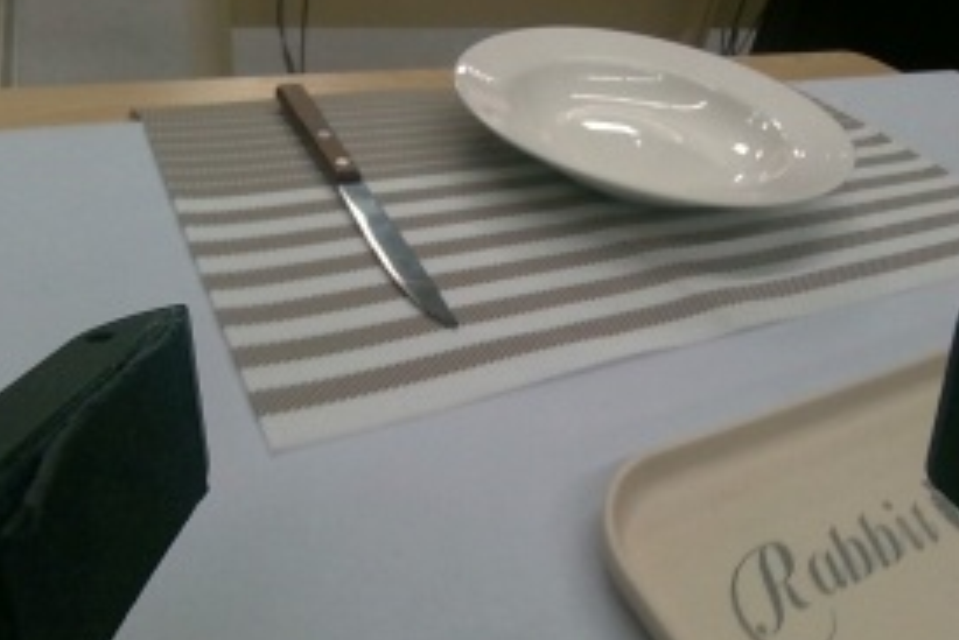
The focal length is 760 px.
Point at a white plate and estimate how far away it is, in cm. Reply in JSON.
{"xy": [642, 113], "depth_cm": 45.5}
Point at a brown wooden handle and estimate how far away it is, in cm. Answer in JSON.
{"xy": [334, 159], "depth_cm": 35.6}
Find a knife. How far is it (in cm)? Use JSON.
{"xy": [397, 257], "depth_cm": 31.4}
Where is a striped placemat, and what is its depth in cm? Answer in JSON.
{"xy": [586, 278], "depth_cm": 32.6}
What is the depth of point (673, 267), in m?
0.342
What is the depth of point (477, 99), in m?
0.376
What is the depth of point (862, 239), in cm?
39.4
